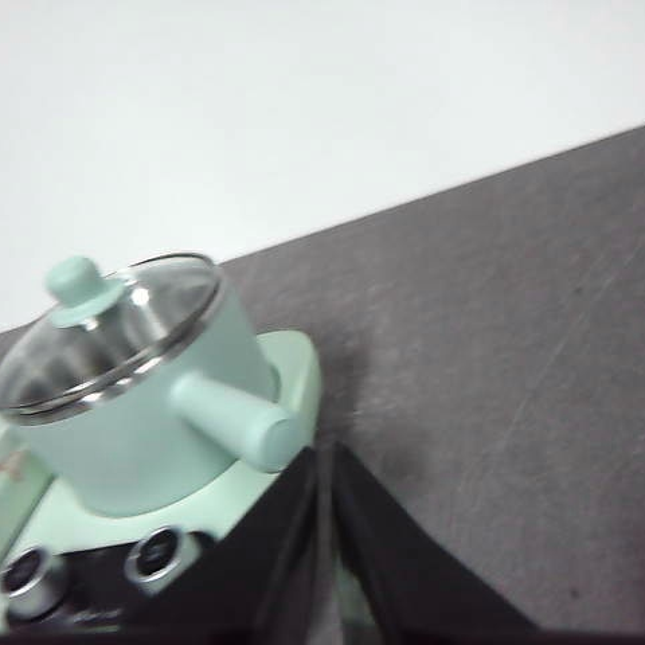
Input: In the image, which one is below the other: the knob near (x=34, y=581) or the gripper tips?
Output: The knob near (x=34, y=581)
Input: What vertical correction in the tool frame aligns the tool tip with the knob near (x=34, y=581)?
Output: Down: 17.0 cm
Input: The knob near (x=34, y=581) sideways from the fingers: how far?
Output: Left: 15.0 cm
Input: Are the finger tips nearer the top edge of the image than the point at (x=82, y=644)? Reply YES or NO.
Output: YES
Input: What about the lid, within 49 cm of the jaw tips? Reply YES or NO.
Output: YES
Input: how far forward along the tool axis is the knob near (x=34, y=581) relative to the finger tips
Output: 14.3 cm
